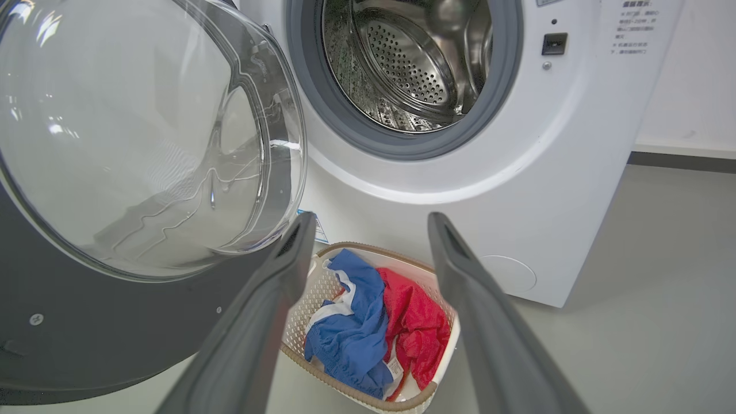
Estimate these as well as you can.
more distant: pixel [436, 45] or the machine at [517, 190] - pixel [436, 45]
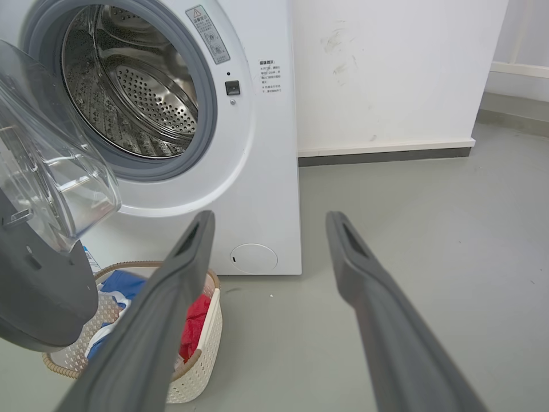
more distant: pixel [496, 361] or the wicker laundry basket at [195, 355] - pixel [496, 361]
